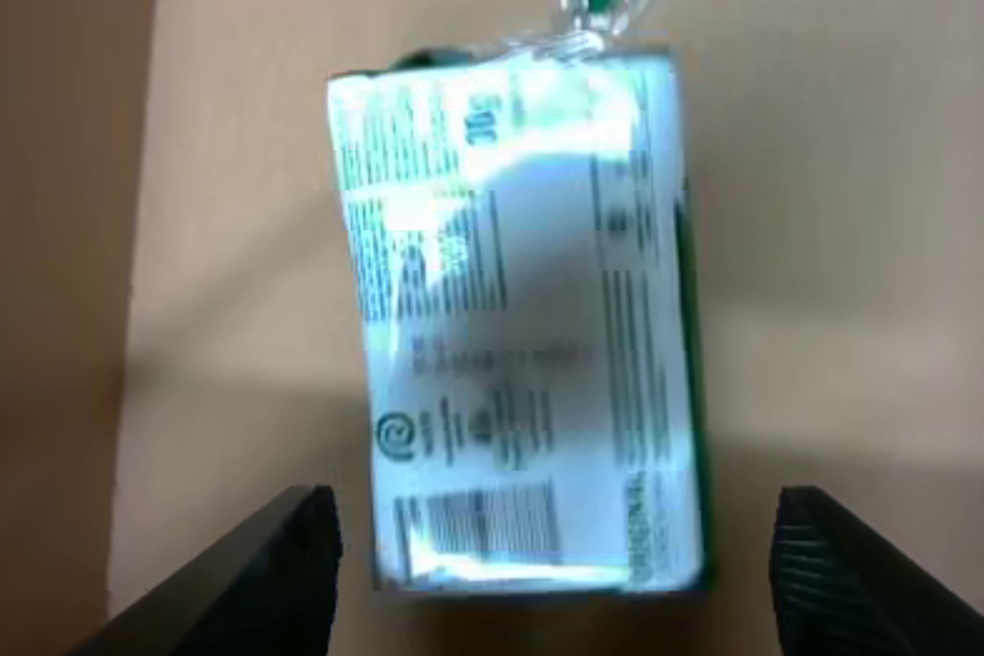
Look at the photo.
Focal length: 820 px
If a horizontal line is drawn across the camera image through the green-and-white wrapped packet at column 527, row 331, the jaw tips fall below it.
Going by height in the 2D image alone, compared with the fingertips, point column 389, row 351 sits higher.
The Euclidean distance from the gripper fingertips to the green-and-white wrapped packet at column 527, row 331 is 37 mm.
